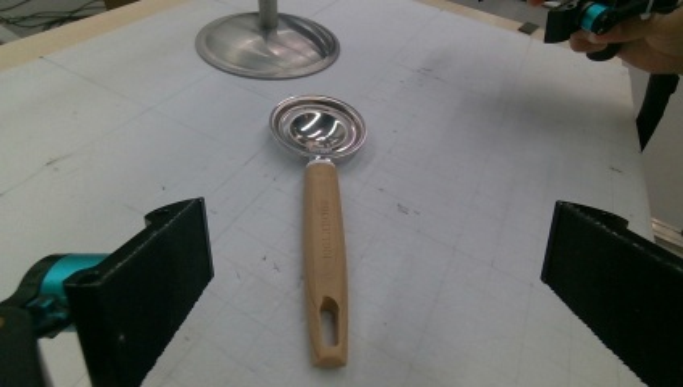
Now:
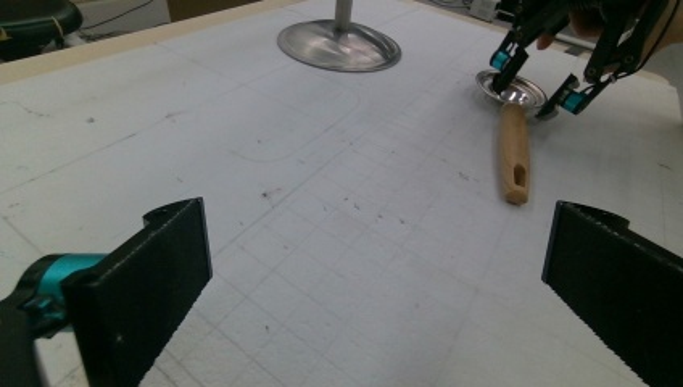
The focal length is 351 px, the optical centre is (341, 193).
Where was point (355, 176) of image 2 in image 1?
[276, 225]
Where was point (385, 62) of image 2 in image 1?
[322, 61]
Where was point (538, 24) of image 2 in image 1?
moved
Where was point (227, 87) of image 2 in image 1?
[130, 114]
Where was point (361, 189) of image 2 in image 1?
[283, 242]
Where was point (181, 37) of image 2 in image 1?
[75, 47]
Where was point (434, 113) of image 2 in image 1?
[373, 126]
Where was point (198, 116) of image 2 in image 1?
[89, 160]
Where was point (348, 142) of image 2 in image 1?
[272, 177]
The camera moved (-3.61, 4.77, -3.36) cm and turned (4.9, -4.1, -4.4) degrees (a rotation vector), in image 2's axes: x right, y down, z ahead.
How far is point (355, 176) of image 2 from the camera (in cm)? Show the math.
In image 1: (276, 225)
Lens distortion: small
Corrected for the turn = (276, 225) rotated by (-4.9, 4.1, 4.4) degrees = (298, 251)
Shift in y = 251 - 176 = 75 px
Pixels from centre = 251 - 193 = 58 px
Depth = (focal length * move down - pixels from centre * move ahead) / shift = (351 * 4.77 - 58 * (-3.36)) / 75 = (1674.27 - (-194.88)) / 75 = 1869.15 / 75 = 24.9 cm
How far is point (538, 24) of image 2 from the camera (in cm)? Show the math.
In image 1: it moved, so can't triangulate
Estimated depth ≈ 30.4 cm
